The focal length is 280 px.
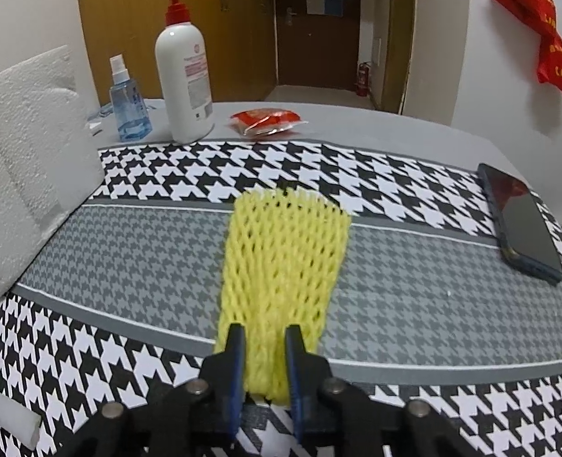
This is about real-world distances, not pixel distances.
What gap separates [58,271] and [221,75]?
1874 millimetres

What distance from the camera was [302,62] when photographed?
3.204 metres

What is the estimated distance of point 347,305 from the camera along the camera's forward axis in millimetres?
148

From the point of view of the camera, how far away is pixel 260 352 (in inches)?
4.47

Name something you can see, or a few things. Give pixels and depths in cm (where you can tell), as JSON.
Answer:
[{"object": "big white styrofoam block", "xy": [3, 164]}, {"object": "yellow foam net", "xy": [285, 251]}, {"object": "red packet", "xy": [267, 119], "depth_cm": 29.4}, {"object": "pump bottle", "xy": [184, 73], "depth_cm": 25.6}, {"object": "phone", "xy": [524, 223]}, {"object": "spray bottle", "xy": [128, 104], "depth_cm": 31.7}]

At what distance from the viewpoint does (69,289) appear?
0.506 ft

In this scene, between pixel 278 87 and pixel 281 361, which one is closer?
pixel 281 361

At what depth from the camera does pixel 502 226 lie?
18.7 cm

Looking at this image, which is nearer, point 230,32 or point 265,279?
point 265,279

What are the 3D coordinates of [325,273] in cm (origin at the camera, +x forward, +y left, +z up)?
(14.5, -2.4, -2.3)

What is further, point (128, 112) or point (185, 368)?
point (128, 112)

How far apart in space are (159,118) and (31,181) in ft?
0.907

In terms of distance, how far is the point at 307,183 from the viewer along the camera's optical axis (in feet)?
0.774

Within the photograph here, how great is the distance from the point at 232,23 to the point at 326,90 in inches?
73.08

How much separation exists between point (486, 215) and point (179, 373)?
0.912ft

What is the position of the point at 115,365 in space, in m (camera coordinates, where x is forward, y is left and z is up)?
(0.117, 0.088, -0.071)

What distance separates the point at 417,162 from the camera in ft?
0.906

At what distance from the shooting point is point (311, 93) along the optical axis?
312.6 cm
